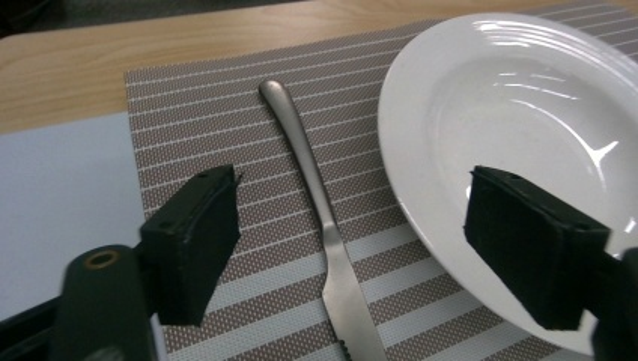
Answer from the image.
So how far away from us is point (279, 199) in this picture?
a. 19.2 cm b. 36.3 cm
a.
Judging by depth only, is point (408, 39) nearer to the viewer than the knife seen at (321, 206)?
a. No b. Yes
a.
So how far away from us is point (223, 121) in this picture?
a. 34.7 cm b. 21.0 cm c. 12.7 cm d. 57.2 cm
b.
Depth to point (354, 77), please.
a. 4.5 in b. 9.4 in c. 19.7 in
b.
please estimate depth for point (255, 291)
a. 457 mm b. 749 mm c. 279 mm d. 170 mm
d.
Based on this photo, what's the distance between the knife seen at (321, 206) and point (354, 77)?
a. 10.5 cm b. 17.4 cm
a.
